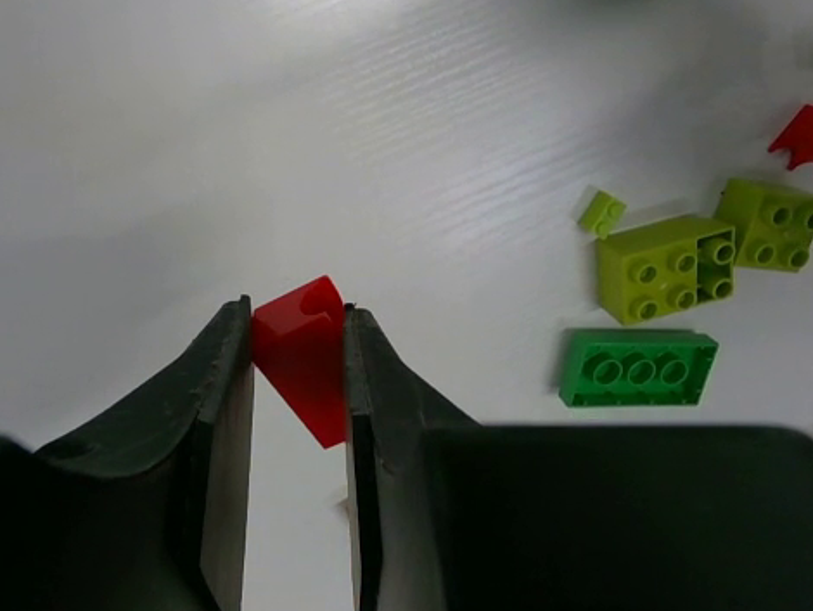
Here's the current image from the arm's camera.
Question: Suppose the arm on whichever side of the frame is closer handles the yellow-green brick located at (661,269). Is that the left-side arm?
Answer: no

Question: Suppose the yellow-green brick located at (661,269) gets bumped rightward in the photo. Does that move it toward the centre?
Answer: no

